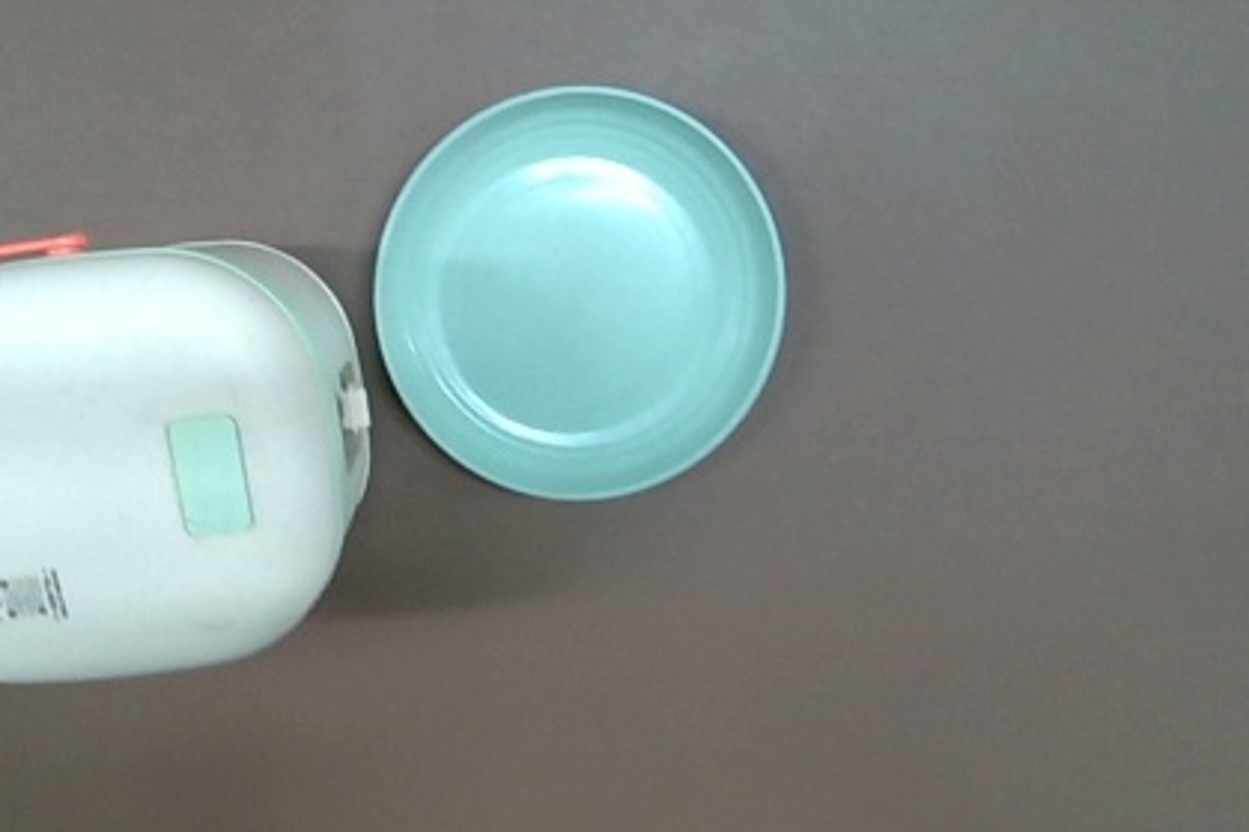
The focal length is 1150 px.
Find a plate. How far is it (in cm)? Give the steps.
Pixel: (582, 257)
Opposite edges: (579, 87), (579, 499)
Size in the image = 499 - 87 = 412 px
Physical size ≈ 19.9 cm
Distance = focal length · physical size / size in the image = 1150 · 19.9 / 412 = 55.5 cm
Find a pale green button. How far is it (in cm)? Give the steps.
Pixel: (204, 442)
Opposite edges: (200, 418), (221, 533)
Size in the image = √((221 - 200)² + (533 - 418)²) = 117 px
Physical size ≈ 4.3 cm
Distance = focal length · physical size / size in the image = 1150 · 4.3 / 117 = 42.3 cm
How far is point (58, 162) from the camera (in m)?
0.571
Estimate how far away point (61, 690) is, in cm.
64.6
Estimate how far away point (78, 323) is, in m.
0.408
